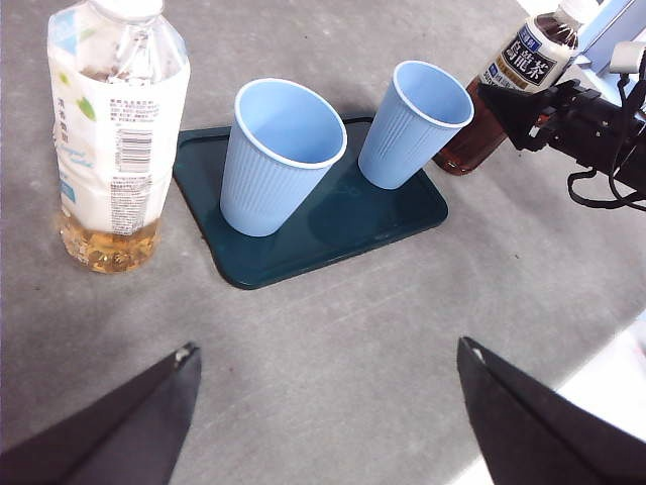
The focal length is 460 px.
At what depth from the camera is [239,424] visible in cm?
31.0

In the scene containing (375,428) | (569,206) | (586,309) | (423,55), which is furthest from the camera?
(423,55)

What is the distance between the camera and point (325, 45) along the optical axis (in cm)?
59.3

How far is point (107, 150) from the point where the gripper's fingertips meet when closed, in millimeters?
172

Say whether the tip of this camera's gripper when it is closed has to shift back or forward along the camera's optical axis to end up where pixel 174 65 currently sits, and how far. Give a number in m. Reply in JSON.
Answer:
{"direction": "forward", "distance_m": 0.092}

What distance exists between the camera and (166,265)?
0.35 metres

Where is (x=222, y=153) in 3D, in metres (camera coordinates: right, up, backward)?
(-0.100, 0.083, -0.424)

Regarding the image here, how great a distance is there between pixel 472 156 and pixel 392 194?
0.12m

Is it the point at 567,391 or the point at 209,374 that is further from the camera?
the point at 567,391

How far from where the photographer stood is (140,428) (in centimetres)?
9.1

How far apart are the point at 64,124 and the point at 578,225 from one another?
592 millimetres

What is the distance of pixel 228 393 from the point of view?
1.043ft

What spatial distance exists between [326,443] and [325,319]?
0.09 meters

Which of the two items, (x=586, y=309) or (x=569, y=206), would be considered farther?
(x=569, y=206)

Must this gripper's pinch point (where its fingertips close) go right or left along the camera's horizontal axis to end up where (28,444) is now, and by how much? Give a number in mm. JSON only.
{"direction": "left", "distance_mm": 51}

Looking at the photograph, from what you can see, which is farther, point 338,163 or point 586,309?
point 586,309

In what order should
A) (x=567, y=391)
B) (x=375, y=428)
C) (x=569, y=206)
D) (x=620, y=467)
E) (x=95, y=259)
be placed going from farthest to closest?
(x=569, y=206) > (x=567, y=391) > (x=375, y=428) > (x=95, y=259) > (x=620, y=467)

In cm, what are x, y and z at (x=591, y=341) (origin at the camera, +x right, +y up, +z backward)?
(28.0, -10.5, -49.3)

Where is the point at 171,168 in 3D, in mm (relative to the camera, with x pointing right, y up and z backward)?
(-94, 44, -272)

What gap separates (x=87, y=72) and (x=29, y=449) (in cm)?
17.2

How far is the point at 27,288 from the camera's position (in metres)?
0.30

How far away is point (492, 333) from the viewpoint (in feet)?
1.45

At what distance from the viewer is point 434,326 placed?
0.42 meters

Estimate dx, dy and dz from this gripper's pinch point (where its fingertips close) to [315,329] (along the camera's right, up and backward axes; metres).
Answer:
(-0.013, -0.041, -0.247)

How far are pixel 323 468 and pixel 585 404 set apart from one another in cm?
27.9

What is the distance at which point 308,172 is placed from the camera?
1.025 ft
